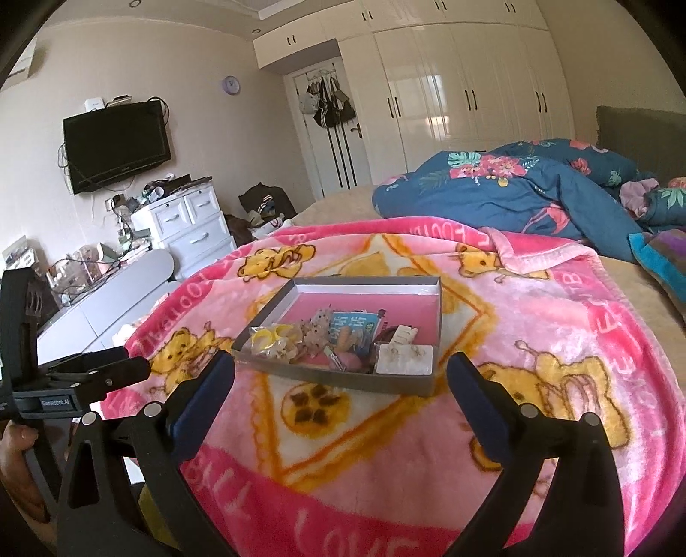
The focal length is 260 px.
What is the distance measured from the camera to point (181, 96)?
1.410 m

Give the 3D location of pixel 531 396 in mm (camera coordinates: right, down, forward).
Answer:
(219, 132, 223)

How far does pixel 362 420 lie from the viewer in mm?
269

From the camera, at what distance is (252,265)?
712 millimetres

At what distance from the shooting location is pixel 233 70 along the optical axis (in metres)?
1.878

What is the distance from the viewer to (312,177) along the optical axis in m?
3.436

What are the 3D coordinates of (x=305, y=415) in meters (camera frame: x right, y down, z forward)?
(-0.043, 0.162, 0.288)

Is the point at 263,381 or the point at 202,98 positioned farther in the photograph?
the point at 202,98

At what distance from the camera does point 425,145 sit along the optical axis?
2.295 metres

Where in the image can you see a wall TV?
(116, 146)

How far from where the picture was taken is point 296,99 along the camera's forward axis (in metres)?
2.852

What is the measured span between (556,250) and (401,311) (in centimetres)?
37.8

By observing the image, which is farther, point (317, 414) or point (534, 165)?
point (534, 165)

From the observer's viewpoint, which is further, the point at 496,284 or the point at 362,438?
the point at 496,284

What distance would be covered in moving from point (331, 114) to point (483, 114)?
183.4 cm

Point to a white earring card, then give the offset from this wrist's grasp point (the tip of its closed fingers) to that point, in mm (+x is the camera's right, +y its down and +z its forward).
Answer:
[405,359], offset (73, 52, 158)

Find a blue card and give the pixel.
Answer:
(354,328)

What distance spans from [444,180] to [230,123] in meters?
2.258

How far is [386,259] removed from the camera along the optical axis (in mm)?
620

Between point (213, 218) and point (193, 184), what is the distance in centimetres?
27.9
